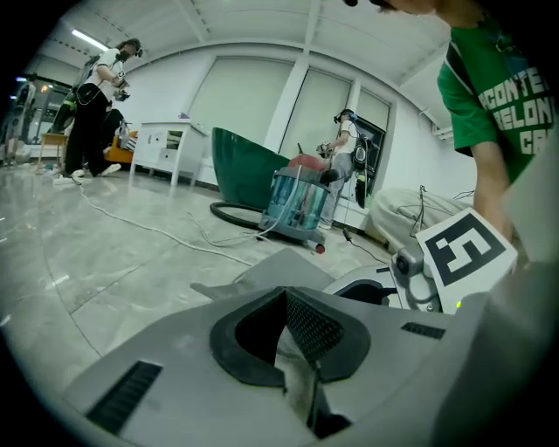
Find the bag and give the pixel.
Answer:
(283, 263)

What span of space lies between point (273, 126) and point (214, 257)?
1882 mm

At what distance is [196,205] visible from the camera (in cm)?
79.8

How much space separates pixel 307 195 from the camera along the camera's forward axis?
58.4 centimetres

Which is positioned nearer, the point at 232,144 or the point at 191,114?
the point at 232,144

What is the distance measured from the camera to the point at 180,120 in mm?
1061

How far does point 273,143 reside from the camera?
1.622 metres

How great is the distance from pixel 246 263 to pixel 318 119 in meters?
2.277

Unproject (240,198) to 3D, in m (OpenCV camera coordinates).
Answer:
(-0.392, -0.230, 1.190)

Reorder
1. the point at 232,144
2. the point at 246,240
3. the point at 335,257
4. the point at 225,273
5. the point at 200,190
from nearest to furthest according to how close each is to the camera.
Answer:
the point at 225,273
the point at 246,240
the point at 335,257
the point at 232,144
the point at 200,190

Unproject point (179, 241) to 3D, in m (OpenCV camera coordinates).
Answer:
(-0.322, 0.057, 0.349)

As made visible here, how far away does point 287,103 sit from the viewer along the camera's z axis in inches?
58.57

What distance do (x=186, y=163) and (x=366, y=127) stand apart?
286.3 cm

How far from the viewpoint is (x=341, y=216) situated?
72.31 inches

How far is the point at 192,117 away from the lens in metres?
1.607

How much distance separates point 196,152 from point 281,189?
1651 millimetres

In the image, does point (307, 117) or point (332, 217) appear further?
point (307, 117)

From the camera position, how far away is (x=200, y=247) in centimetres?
36.9
